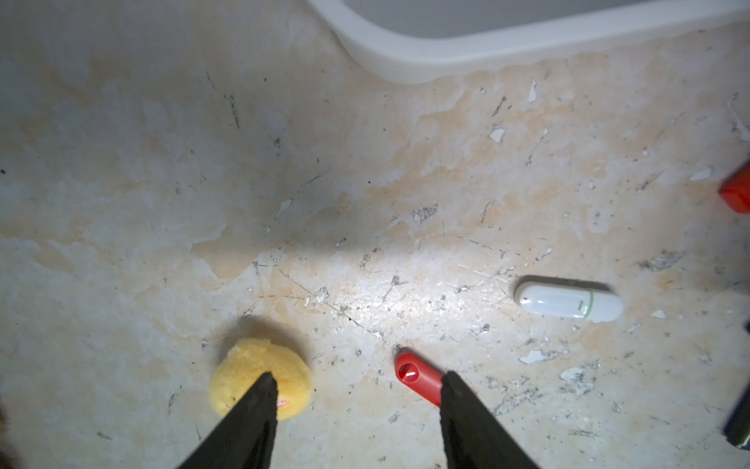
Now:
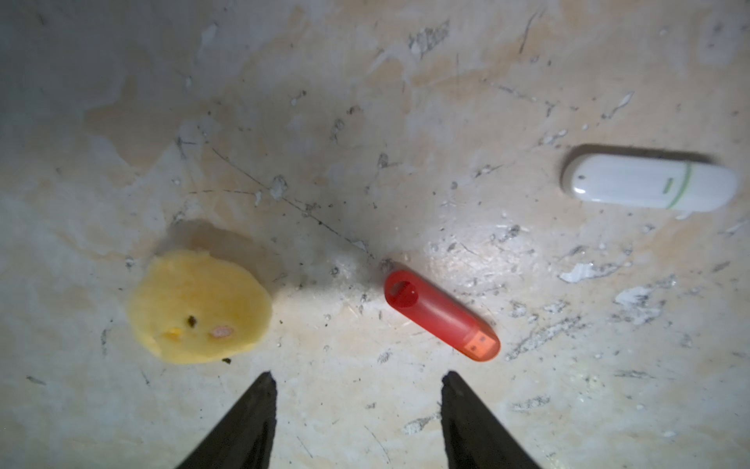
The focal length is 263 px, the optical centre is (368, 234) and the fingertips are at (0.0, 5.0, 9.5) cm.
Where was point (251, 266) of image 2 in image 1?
[298, 349]
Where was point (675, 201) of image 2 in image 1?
[587, 315]
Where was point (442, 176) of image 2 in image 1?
[435, 291]
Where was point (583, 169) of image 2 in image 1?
[526, 293]
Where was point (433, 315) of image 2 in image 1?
[430, 387]
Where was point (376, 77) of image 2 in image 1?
[391, 232]
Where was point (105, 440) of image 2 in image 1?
out of view
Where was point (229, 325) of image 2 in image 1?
[286, 398]
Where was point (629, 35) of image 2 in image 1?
[546, 216]
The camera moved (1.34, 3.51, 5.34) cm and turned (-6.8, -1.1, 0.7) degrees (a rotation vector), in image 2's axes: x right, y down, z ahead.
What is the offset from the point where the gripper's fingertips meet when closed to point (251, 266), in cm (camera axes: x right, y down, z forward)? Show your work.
Match in image 1: (298, 349)
Lens distortion: small
Without the rotation = (298, 349) rotated by (6.8, 1.1, -0.7) degrees = (307, 314)
Parallax in x = 307 - 251 = 56 px
Pixels from centre = 307 - 368 = -61 px
Depth = (focal length · move right - pixels from centre · move ahead) / parallax = (263 · 1.34 - (-61) · 5.34) / 56 = (352.42 - (-325.74)) / 56 = 678.16 / 56 = 12.1 cm
Right of the camera = (x - centre x) · depth / focal length = (251 - 368) · 12.1 / 263 = -5.4 cm
Down from the camera = (y - centre y) · depth / focal length = (266 - 234) · 12.1 / 263 = 1.5 cm
Offset = (right, down, depth) - fingertips = (-5.4, 1.5, 12.1) - (0.0, 5.0, 9.5) = (-5.4, -3.5, 2.6) cm
Would the fingertips close on that exact spot? no
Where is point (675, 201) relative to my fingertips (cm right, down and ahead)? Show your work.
Match in image 1: (587, 315)
Lens distortion: small
Without the rotation = (587, 315) rotated by (6.8, 1.1, -0.7) degrees = (590, 280)
Parallax in x = 590 - 675 = -85 px
Pixels from centre = 590 - 368 = 222 px
Depth = (focal length · move right - pixels from centre · move ahead) / parallax = (263 · 1.34 - 222 · 5.34) / (-85) = (352.42 - 1185.48) / (-85) = -833.06 / (-85) = 9.8 cm
Right of the camera = (x - centre x) · depth / focal length = (675 - 368) · 9.8 / 263 = 11.4 cm
Down from the camera = (y - centre y) · depth / focal length = (201 - 234) · 9.8 / 263 = -1.2 cm
Offset = (right, down, depth) - fingertips = (11.4, -1.2, 9.8) - (0.0, 5.0, 9.5) = (11.4, -6.2, 0.3) cm
Would the fingertips close on that exact spot? no
